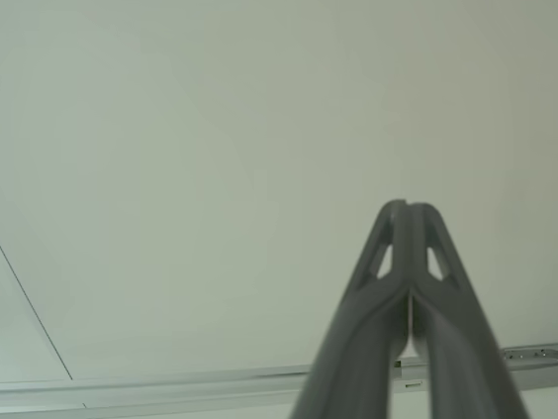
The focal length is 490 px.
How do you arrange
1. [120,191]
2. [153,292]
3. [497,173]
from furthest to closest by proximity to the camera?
[153,292]
[120,191]
[497,173]

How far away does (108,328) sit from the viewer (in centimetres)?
120.5

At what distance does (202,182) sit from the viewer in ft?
3.170

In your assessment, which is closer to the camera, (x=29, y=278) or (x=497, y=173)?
(x=497, y=173)

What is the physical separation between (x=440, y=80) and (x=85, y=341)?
974 millimetres

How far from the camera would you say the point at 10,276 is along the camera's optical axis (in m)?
1.145

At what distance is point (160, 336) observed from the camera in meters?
1.197

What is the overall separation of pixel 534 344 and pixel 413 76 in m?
0.727

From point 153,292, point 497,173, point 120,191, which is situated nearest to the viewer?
point 497,173

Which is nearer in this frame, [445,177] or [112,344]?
[445,177]

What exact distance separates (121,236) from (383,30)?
0.652 meters

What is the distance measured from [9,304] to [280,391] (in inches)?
23.82

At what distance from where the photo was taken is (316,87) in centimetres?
83.1

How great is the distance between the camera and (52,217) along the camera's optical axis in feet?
3.460

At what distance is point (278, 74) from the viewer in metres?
0.829

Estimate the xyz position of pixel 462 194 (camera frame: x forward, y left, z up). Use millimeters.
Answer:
(896, -351, 27)

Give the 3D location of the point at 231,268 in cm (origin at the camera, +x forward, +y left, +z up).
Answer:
(106.6, 9.3, -12.1)

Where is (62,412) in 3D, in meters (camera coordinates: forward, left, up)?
(1.215, 0.461, -0.442)

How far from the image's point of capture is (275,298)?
3.601 ft

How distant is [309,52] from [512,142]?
400 millimetres

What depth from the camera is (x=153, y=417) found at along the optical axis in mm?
1145

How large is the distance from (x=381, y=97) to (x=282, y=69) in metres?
0.174

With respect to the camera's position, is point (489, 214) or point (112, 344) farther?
point (112, 344)
